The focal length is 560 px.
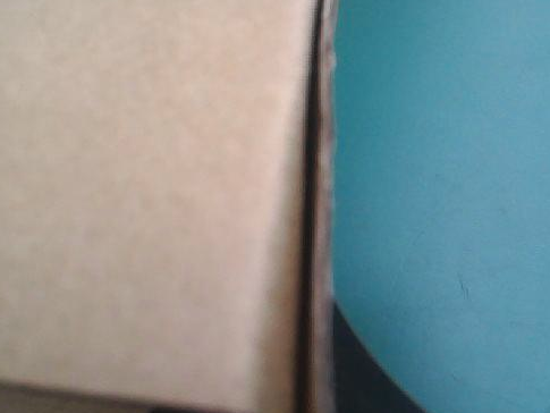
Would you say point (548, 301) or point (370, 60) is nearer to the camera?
point (548, 301)

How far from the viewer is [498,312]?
0.715 ft

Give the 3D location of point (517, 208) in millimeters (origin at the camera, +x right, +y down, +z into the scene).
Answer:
(100, 1, 231)

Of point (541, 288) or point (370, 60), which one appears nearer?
point (541, 288)

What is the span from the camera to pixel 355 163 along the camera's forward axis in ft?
0.836

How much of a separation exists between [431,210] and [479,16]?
0.340ft

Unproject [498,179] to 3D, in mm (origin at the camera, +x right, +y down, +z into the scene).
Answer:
(94, -11, 237)

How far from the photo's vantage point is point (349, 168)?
0.835ft

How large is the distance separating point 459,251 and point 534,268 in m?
0.028

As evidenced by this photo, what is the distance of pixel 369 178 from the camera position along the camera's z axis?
0.250 meters

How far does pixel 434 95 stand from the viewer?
0.846ft

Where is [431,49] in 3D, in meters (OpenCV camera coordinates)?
(0.075, -0.076, 0.268)

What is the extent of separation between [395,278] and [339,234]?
0.100 ft

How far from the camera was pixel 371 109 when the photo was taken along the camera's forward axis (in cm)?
26.3

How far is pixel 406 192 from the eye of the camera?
24.4 centimetres

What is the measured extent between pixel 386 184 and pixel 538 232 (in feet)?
0.208

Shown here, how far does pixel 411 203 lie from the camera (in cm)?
24.1

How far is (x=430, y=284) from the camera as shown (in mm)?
227

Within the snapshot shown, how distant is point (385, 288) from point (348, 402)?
156 millimetres

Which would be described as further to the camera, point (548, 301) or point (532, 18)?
point (532, 18)
